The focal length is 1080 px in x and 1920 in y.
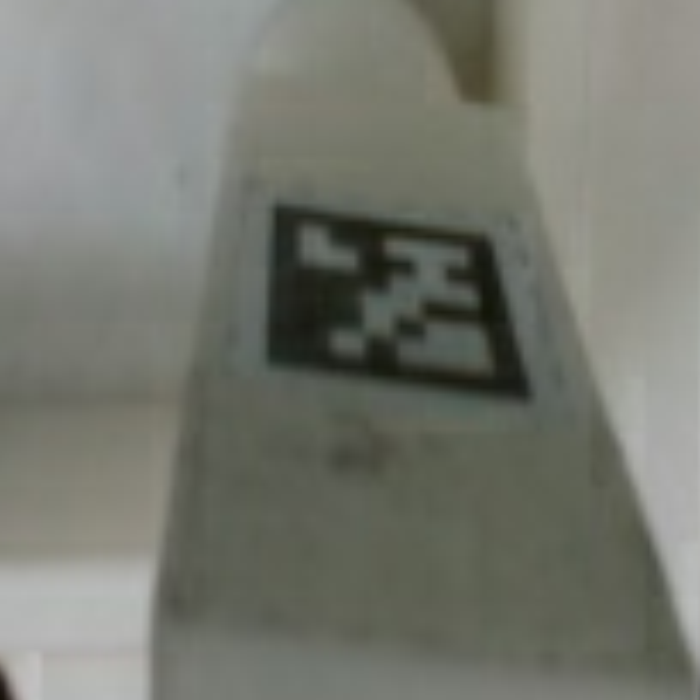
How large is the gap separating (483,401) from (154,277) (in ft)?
0.272

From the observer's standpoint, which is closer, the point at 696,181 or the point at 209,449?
the point at 209,449

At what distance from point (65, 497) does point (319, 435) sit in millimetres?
77

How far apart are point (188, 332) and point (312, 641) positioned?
0.096 meters

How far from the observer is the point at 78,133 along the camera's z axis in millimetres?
148

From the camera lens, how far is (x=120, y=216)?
15.1 centimetres

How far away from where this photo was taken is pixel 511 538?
69 millimetres

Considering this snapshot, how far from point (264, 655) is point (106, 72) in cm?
9.5

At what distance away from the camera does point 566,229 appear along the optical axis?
0.127 metres

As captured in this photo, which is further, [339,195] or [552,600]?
[339,195]

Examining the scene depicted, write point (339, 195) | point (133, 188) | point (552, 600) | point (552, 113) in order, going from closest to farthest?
point (552, 600), point (339, 195), point (552, 113), point (133, 188)

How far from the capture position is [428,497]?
0.234 ft

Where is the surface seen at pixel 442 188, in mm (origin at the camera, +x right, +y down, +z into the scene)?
(9, -9, 103)

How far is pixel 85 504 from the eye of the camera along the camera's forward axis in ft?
0.468

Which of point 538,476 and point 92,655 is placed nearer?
point 538,476

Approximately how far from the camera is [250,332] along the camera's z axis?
0.083 m

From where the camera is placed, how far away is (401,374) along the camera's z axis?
8.1 centimetres

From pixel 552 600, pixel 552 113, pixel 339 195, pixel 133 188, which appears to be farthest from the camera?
pixel 133 188

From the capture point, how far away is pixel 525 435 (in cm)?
7.7

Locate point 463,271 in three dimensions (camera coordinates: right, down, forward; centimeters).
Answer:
(1.0, -0.4, 9.3)

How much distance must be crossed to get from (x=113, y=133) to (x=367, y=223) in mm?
62

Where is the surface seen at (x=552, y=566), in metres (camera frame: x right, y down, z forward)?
(0.013, 0.008, 0.068)
